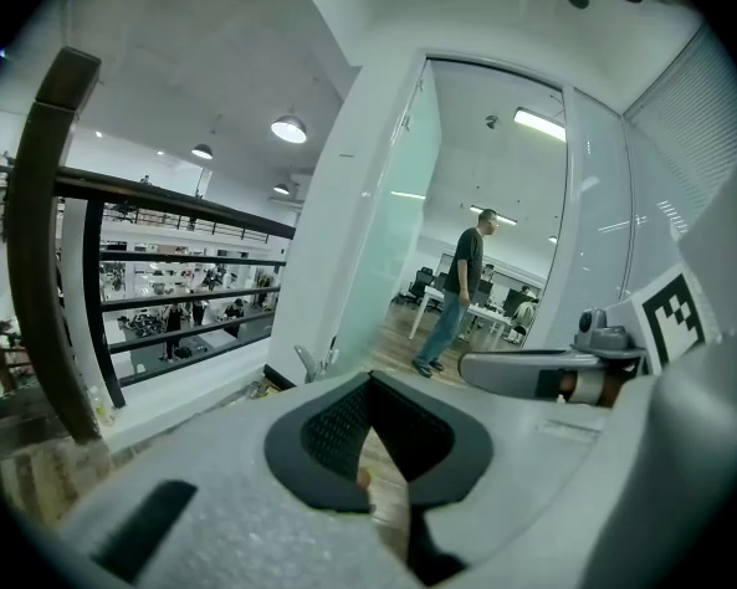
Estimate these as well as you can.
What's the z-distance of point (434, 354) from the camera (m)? 2.02 metres
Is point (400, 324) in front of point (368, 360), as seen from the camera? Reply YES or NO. NO
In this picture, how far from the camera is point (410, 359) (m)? 2.14 metres
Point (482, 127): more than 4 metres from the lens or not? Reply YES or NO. NO
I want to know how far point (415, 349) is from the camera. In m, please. 2.47 metres
